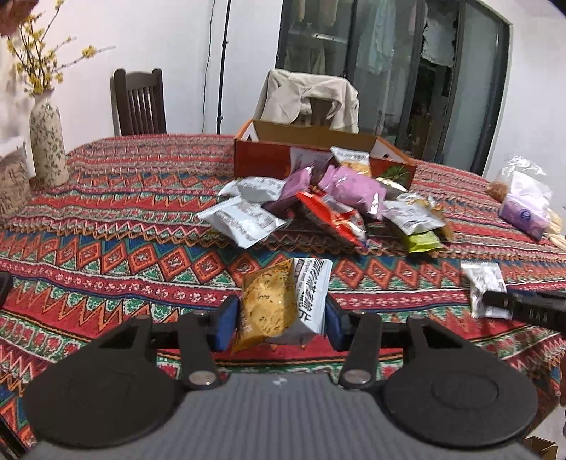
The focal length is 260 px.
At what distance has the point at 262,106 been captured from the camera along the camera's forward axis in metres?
1.271

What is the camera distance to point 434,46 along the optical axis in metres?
2.042

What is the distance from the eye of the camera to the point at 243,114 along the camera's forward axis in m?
1.787

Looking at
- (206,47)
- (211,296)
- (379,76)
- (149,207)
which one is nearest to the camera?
(211,296)

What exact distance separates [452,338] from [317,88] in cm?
139.5

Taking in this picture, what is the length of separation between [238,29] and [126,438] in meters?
2.036

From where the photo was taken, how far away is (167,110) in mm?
1170

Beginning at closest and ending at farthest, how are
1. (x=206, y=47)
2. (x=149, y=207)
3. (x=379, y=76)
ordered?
(x=149, y=207)
(x=206, y=47)
(x=379, y=76)

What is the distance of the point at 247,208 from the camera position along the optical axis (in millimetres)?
285

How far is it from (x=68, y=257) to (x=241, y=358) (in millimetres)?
228

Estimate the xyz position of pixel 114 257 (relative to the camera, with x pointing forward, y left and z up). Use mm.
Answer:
(244, 179, -23)

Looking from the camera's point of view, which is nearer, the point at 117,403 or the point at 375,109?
the point at 117,403

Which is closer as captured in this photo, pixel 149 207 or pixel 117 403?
pixel 117 403

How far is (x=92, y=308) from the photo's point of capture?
7.26 inches

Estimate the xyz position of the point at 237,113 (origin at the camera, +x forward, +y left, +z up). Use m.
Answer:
(1.764, 0.313, 0.899)

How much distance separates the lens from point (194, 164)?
48.7 cm

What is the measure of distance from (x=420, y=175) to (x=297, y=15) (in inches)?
78.73

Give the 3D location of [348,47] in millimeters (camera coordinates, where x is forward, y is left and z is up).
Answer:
(1680, -548, 1515)

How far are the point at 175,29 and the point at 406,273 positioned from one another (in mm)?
1477

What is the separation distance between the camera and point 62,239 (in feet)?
0.823

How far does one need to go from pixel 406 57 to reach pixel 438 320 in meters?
2.490

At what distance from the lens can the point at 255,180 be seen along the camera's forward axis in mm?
344
